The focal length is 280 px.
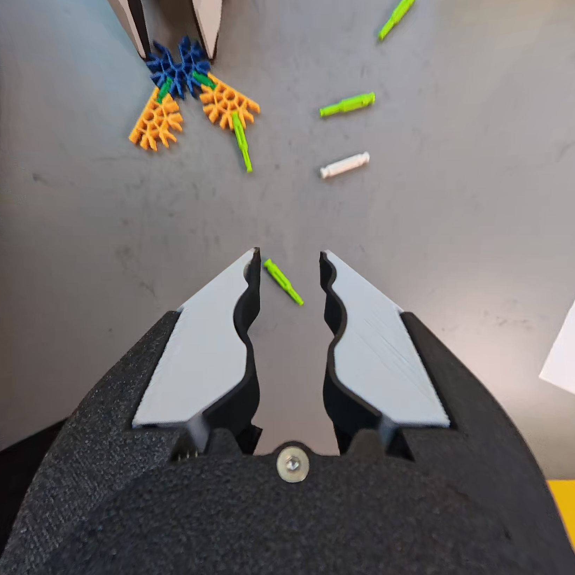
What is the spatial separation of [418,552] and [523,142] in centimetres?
25.1

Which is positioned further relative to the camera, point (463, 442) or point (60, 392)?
point (60, 392)

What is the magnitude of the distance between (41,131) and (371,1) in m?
0.232

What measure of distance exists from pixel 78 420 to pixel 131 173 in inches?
6.68

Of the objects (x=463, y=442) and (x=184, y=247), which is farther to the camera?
(x=184, y=247)

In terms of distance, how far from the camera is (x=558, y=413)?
20.1cm

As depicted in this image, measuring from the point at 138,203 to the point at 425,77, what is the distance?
0.211 metres

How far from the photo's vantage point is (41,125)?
0.182 meters

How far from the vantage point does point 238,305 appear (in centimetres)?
9.8

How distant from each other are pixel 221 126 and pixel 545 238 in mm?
236

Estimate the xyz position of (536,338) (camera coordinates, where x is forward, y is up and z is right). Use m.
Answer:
(0.198, -0.037, 0.178)

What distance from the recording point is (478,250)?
0.194 metres

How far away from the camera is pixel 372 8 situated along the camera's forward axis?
0.607 ft

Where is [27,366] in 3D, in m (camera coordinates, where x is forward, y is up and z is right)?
(0.189, -0.052, -0.170)

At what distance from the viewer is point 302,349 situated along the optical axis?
19.4 cm

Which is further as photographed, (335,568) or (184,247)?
(184,247)

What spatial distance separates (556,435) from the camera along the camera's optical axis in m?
0.201

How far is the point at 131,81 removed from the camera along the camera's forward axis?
0.599 ft

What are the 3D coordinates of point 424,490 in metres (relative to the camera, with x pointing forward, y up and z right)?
(0.049, -0.035, 0.024)

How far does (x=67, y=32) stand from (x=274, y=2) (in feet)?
0.437

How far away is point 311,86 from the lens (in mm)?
186
